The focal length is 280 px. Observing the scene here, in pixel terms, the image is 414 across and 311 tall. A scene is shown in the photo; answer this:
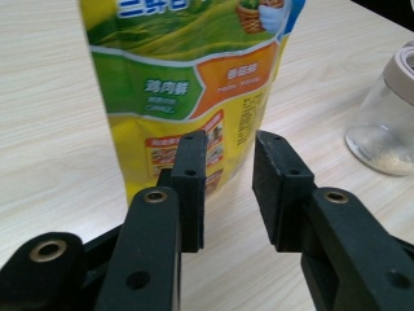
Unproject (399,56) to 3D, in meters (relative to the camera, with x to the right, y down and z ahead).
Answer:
(0.164, -0.084, 0.234)

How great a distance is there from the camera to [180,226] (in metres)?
0.076

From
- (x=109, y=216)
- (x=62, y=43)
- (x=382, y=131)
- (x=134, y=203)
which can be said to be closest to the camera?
(x=134, y=203)

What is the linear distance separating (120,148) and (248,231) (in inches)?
4.85

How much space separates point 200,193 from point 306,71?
349 mm

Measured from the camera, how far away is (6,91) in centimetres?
28.7

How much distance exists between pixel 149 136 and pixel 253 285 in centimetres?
12.5

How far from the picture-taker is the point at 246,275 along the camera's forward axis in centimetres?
19.3

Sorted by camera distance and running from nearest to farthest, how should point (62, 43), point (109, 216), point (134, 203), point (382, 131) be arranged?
point (134, 203), point (109, 216), point (382, 131), point (62, 43)

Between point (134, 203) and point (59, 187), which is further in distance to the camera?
point (59, 187)

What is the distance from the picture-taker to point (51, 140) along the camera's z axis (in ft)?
0.825

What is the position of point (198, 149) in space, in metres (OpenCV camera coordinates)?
(-0.003, -0.002, 0.095)

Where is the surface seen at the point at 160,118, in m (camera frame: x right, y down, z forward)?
(-0.021, -0.017, 0.129)

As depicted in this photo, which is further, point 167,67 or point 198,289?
point 198,289

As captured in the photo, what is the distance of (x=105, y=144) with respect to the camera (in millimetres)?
256

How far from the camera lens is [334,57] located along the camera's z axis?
1.356 feet

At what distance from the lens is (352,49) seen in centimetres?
44.0

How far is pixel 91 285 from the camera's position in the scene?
2.47 inches

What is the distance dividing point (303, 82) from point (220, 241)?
248 mm

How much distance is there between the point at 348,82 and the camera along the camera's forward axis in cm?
37.3

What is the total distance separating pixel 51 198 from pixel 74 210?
22mm

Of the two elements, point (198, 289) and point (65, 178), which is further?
point (65, 178)

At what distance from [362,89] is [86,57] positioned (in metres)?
0.355
